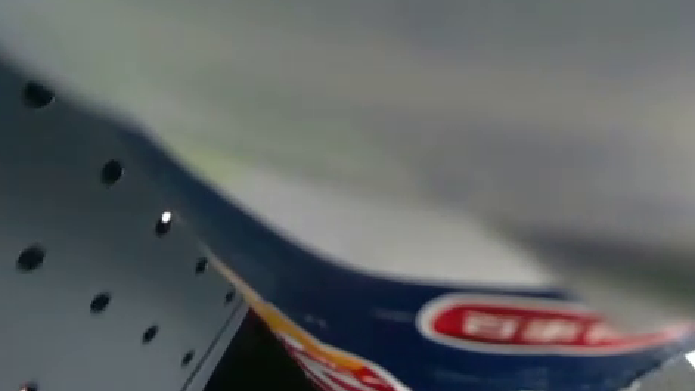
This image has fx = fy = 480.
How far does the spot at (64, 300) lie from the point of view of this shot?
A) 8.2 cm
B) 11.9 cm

B

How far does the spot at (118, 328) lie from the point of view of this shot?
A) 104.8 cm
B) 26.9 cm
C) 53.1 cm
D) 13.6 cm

D

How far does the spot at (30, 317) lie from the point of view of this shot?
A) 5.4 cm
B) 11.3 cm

B

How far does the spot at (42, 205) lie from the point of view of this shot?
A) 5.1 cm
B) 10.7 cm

B

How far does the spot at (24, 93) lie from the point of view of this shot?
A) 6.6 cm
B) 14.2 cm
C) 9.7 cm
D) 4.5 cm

C

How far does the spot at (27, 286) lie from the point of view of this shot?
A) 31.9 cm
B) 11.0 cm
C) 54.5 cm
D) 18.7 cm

B

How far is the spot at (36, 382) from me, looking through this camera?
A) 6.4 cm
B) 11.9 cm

B

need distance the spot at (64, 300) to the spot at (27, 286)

1.1 cm.

